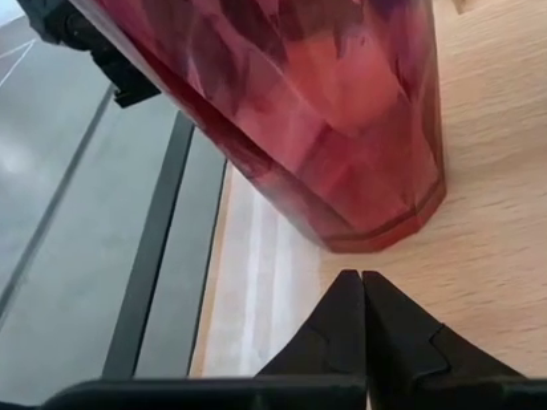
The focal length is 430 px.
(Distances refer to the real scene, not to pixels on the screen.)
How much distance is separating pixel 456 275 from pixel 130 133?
8.021ft

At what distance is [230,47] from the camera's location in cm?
9.1

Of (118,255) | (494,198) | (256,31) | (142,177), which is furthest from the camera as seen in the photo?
(142,177)

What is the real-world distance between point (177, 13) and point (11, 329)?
2.081 metres

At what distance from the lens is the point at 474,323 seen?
120 millimetres

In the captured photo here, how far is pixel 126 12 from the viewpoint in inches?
3.38

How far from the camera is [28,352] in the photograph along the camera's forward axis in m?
1.695

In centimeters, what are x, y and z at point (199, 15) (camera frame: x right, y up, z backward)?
(-1.4, 3.6, -8.5)

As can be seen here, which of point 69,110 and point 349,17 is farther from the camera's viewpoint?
point 69,110

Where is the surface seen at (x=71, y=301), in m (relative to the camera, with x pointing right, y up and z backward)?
(-0.774, -0.376, -1.760)

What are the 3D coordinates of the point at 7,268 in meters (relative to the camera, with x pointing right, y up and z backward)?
(-1.208, -0.294, -2.122)

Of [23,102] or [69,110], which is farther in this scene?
[23,102]

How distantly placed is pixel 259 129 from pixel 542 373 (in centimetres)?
9.7

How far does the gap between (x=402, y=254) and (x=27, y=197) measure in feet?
8.837

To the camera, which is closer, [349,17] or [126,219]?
[349,17]

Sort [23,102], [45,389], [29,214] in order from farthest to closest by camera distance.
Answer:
[23,102] → [29,214] → [45,389]

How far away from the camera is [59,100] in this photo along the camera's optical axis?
3168mm

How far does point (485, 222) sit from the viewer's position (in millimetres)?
138

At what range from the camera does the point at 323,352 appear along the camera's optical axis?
64 millimetres

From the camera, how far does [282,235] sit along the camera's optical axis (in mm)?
178

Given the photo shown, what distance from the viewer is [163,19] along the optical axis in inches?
3.39

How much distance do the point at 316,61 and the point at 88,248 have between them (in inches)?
78.68

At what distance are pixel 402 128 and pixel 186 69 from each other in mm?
58
